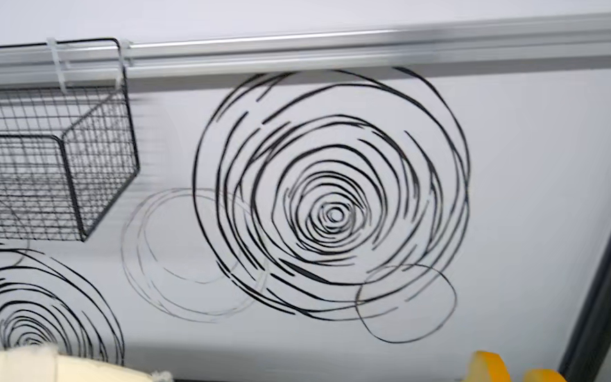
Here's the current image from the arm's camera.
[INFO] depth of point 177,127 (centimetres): 53.7
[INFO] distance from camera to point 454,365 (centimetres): 63.3
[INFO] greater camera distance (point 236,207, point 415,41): point 236,207
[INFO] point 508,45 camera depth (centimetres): 47.1
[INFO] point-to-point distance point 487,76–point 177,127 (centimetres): 32.5
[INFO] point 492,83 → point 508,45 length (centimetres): 4.7
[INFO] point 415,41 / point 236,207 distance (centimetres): 25.3
